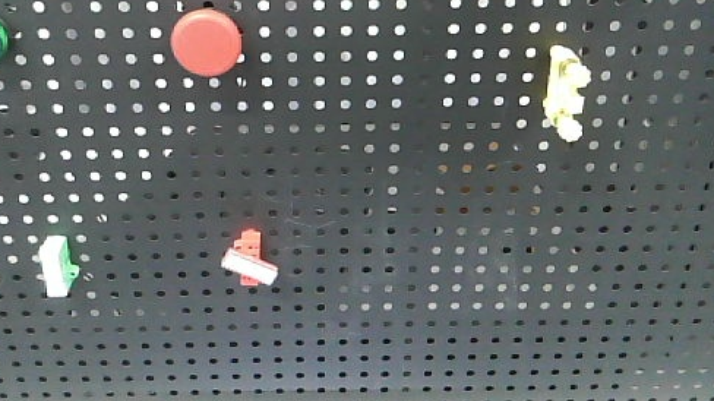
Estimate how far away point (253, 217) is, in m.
0.476
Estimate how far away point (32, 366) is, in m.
0.534
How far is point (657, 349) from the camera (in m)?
0.533
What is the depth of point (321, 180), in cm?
46.7
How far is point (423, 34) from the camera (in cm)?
42.2
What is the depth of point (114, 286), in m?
0.497
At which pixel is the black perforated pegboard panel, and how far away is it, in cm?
(183, 113), 43.9 cm
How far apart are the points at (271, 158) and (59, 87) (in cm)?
13.5
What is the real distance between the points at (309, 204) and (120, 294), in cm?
14.9
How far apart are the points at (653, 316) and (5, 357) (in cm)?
47.3
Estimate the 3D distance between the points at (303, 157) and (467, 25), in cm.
13.0
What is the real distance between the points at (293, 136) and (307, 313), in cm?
14.0
